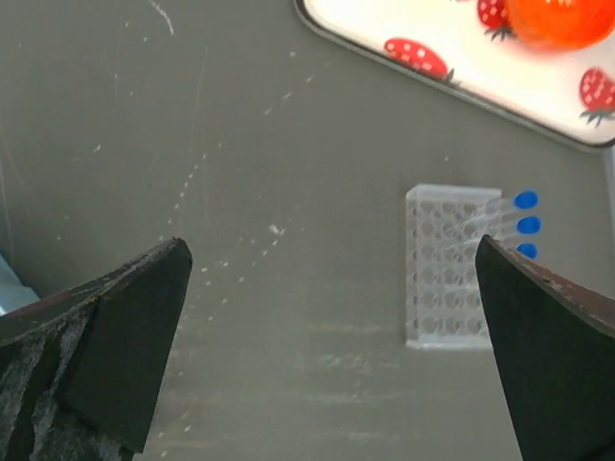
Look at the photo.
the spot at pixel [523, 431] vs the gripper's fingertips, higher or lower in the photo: lower
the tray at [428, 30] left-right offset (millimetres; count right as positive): +87
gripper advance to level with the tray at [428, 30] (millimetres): 342
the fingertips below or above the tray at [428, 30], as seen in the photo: below
